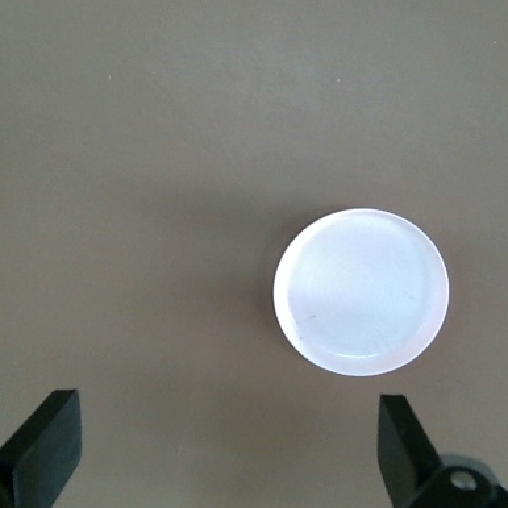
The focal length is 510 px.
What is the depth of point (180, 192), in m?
0.556
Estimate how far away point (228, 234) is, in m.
0.561
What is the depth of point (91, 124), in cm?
55.0
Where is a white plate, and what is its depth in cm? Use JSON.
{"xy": [362, 278], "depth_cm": 55.3}
